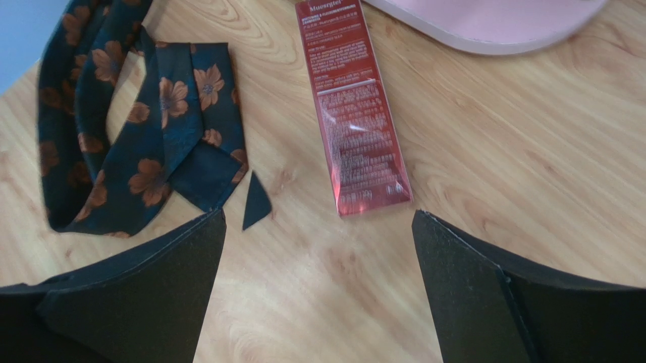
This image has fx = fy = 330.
The camera depth at the surface at (289, 125) is 30.5 centimeters.
The depth of the table seen at (493, 189) is 26.3 centimeters.
The camera sees the surface at (296, 316) at a depth of 26.6 centimeters.
